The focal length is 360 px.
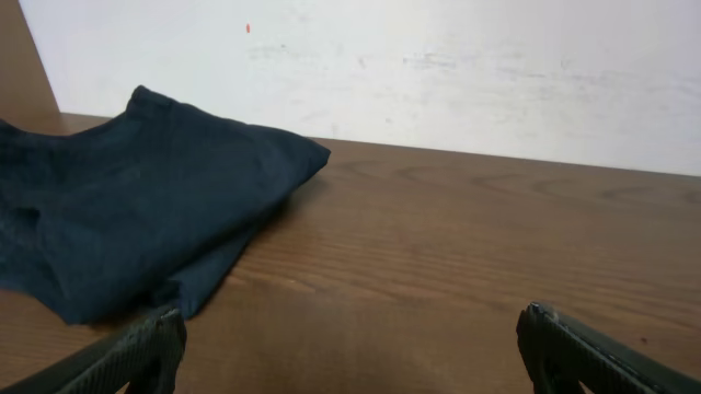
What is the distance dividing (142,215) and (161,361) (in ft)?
0.686

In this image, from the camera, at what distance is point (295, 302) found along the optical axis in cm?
31.0

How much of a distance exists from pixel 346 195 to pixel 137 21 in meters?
0.426

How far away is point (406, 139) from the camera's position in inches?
24.08

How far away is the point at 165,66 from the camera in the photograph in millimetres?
573

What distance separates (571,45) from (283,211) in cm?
48.4

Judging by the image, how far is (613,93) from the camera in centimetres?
55.4

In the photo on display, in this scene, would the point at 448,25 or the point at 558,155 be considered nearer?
the point at 448,25

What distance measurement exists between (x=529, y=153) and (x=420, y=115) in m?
0.205

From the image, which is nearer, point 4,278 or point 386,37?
point 4,278

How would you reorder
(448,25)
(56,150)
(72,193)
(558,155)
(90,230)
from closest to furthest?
(90,230), (72,193), (56,150), (448,25), (558,155)

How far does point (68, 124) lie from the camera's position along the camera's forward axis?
0.583 meters

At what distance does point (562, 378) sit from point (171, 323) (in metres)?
0.095

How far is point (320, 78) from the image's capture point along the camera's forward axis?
568 millimetres

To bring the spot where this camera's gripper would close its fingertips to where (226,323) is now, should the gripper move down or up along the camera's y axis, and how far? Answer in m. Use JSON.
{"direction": "down", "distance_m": 0.067}

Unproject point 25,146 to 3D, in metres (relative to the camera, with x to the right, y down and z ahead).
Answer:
(-0.296, -0.047, 0.319)

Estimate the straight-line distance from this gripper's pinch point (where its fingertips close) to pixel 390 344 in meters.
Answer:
0.207

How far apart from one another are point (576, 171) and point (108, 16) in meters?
0.795

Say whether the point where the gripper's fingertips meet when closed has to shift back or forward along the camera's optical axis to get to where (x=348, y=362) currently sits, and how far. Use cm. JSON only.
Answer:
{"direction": "forward", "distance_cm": 17.1}

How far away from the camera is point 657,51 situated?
1.711 ft

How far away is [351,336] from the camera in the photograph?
11.24 inches

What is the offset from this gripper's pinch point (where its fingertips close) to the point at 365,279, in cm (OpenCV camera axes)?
(1.3, 4.4, 24.6)

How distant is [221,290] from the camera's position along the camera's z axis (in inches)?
12.34

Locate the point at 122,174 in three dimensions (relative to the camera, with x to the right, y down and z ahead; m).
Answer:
(-0.218, -0.022, 0.334)

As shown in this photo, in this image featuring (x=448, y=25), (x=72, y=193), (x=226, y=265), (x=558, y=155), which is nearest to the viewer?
(x=72, y=193)

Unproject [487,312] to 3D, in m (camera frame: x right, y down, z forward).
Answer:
(0.122, 0.103, 0.320)

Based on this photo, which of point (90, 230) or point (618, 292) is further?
point (618, 292)
